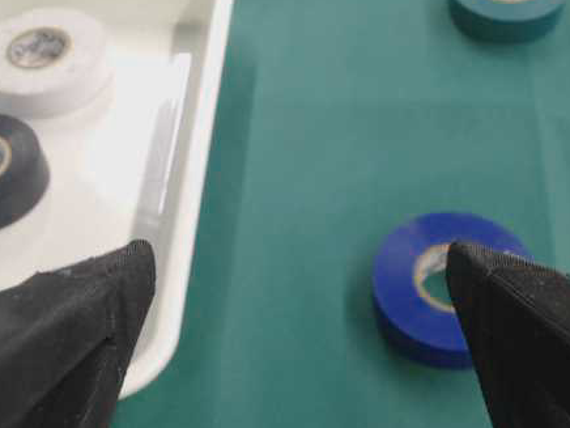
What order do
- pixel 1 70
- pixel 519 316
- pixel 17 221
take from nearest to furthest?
pixel 519 316
pixel 17 221
pixel 1 70

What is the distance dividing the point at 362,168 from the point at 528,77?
0.389 feet

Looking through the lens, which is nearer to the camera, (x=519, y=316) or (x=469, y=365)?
(x=519, y=316)

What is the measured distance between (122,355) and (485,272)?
65 millimetres

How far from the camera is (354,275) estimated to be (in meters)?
0.41

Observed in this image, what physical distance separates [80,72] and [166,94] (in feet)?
0.16

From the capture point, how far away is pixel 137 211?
17.17 inches

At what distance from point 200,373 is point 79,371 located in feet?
0.80

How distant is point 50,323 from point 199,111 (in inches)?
12.34

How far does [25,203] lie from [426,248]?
207 mm

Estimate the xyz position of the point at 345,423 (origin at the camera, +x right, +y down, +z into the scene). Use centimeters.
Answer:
(2.7, 9.1, 36.1)

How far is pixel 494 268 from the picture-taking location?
5.46 inches

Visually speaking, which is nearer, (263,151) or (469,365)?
(469,365)

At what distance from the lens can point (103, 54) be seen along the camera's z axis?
19.03 inches

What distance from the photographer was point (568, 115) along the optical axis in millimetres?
463

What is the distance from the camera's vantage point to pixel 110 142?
1.531 feet

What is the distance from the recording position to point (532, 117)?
1.522 ft

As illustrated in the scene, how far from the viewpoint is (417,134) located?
0.46 meters

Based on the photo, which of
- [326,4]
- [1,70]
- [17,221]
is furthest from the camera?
[326,4]

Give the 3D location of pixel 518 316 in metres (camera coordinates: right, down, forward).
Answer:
(0.036, 0.016, 0.126)

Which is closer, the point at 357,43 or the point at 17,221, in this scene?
the point at 17,221

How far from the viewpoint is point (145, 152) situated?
0.46 metres

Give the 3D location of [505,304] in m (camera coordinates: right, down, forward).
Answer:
(0.035, 0.014, 0.132)
